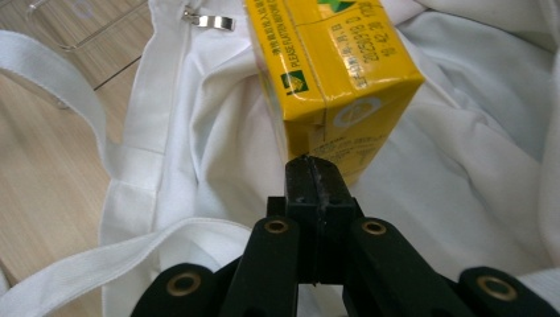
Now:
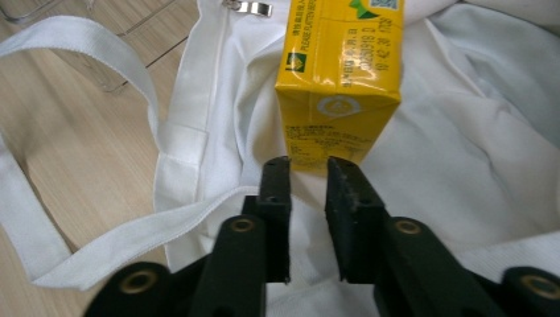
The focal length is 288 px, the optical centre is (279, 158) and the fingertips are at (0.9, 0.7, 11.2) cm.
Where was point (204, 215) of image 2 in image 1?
[148, 251]
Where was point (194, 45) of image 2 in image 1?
[150, 62]
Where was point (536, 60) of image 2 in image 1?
[510, 68]
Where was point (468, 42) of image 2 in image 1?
[440, 52]
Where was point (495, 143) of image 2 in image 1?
[474, 157]
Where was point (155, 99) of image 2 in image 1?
[102, 123]
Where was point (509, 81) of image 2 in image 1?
[484, 91]
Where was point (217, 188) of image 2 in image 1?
[170, 217]
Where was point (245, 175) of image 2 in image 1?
[199, 202]
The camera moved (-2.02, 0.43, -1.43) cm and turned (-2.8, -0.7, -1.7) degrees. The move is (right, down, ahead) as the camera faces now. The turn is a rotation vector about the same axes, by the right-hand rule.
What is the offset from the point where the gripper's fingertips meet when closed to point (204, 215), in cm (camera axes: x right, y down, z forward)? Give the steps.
In image 1: (148, 251)
Lens distortion: small
With the camera's turn undone = (148, 251) rotated by (2.8, 0.7, 1.7) degrees = (152, 231)
Disparity in x = 152 - 204 = -52 px
Pixels from centre = 152 - 279 = -127 px
Depth = (focal length * move right - pixels from centre * move ahead) / disparity = (288 * (-2.02) - (-127) * (-1.43)) / (-52) = (-581.76 - 181.61) / (-52) = -763.37 / (-52) = 14.7 cm
Right of the camera = (x - centre x) * depth / focal length = (204 - 279) * 14.7 / 288 = -3.8 cm
Down from the camera = (y - centre y) * depth / focal length = (215 - 158) * 14.7 / 288 = 2.9 cm
From the fingertips = (right, down, depth) - fingertips = (-3.8, 2.9, 14.7) - (0.9, 0.7, 11.2) = (-4.7, 2.2, 3.5) cm
Between the fingers? no
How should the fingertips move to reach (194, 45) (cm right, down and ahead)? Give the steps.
In image 1: (150, 62)
Lens distortion: small
With the camera's turn undone = (150, 62) rotated by (2.8, 0.7, 1.7) degrees = (155, 43)
Disparity in x = 155 - 194 = -39 px
Pixels from centre = 155 - 279 = -124 px
Depth = (focal length * move right - pixels from centre * move ahead) / disparity = (288 * (-2.02) - (-124) * (-1.43)) / (-39) = (-581.76 - 177.32) / (-39) = -759.08 / (-39) = 19.5 cm
Right of the camera = (x - centre x) * depth / focal length = (194 - 279) * 19.5 / 288 = -5.8 cm
Down from the camera = (y - centre y) * depth / focal length = (45 - 158) * 19.5 / 288 = -7.7 cm
From the fingertips = (right, down, depth) - fingertips = (-5.8, -7.7, 19.5) - (0.9, 0.7, 11.2) = (-6.7, -8.4, 8.3) cm
Between the fingers? no
